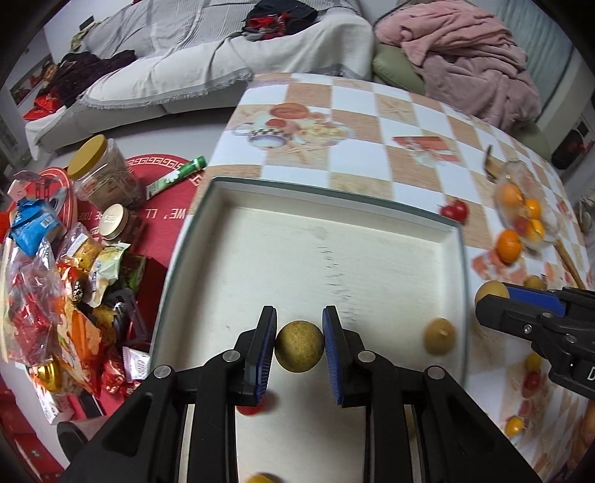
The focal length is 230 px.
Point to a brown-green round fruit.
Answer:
(299, 346)

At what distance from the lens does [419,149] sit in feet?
0.79

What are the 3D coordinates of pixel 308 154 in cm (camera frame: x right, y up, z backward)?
(0.9, 10.5, -22.6)

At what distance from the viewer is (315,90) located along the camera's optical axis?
0.28m

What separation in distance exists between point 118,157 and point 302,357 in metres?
0.51

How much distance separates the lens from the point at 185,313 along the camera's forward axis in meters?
0.15

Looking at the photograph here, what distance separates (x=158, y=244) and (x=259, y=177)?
299mm

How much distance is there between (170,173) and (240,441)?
0.52 m

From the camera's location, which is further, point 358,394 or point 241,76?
point 241,76

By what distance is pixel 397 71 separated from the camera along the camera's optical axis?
565 mm

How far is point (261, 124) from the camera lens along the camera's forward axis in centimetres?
24.7

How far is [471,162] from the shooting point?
24.4 cm

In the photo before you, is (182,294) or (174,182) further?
(174,182)

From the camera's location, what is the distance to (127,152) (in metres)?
1.01

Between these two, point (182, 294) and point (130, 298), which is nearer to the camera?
point (182, 294)

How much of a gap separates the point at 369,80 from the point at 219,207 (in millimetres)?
836

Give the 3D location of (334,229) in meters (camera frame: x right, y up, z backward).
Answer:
(0.028, 0.020, -0.186)

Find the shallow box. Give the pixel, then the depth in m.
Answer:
(372, 208), 0.170 m

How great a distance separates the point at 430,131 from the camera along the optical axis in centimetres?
26.1
